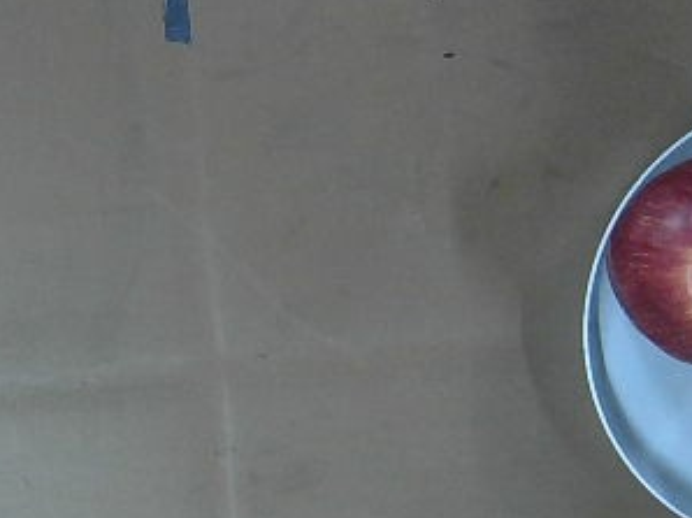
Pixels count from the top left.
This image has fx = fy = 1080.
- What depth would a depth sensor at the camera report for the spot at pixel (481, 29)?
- Approx. 0.453 m.
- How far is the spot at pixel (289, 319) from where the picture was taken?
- Approx. 0.445 m.
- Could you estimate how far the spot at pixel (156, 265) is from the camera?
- Approx. 0.437 m.
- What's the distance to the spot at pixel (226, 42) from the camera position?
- Approx. 0.439 m.
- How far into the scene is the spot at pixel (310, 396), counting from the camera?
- Approx. 0.447 m.
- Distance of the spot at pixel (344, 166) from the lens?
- Approx. 0.447 m.
